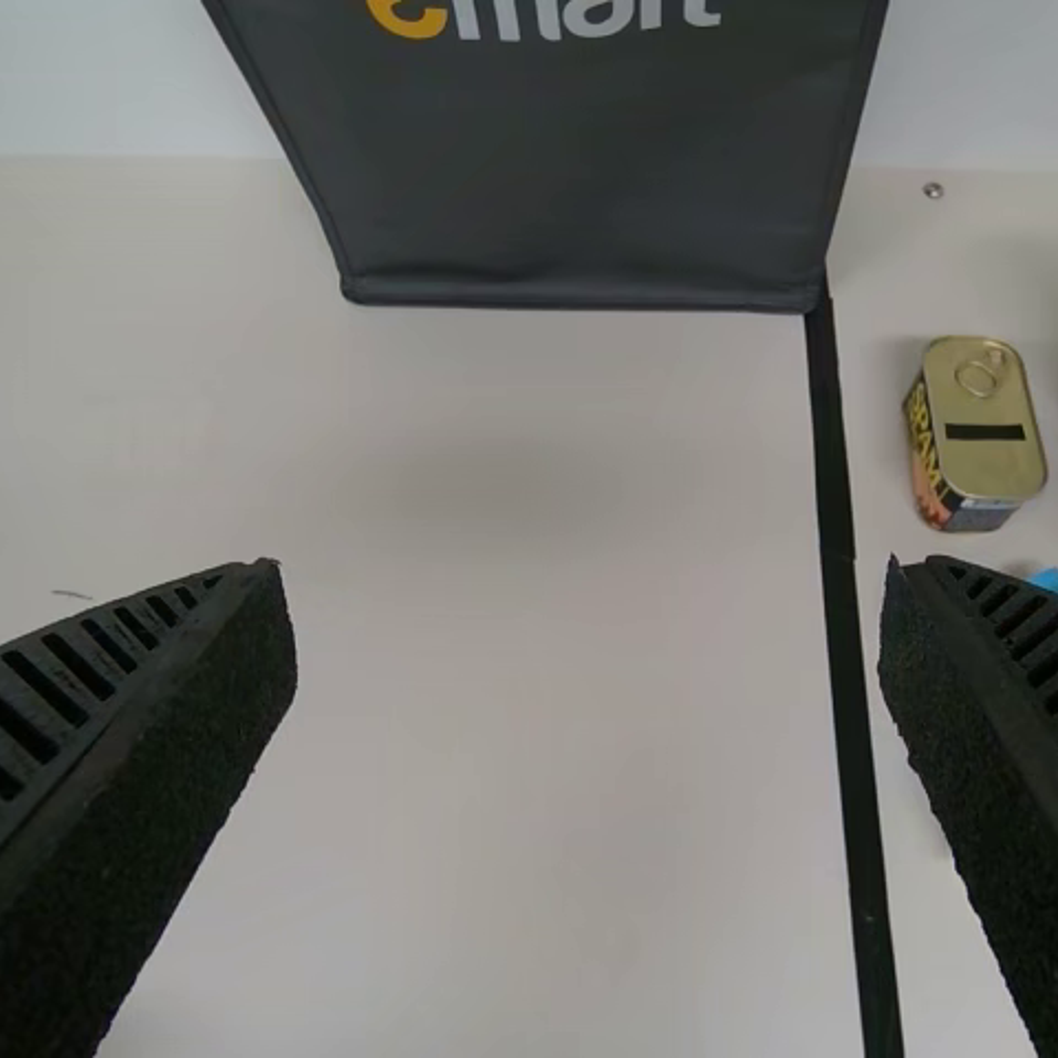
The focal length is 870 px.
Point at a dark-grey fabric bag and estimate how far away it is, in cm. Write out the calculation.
Pixel: (583, 190)
Edges: (289, 157), (849, 157)
Size in the image = 849 - 289 = 560 px
Physical size ≈ 29.1 cm
Distance from the camera = focal length · physical size / size in the image = 870 · 29.1 / 560 = 45.2 cm
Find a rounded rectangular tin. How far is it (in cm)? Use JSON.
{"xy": [975, 433], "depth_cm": 45.6}
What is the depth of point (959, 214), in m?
0.585
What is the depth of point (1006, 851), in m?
0.078
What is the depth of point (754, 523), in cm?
48.3
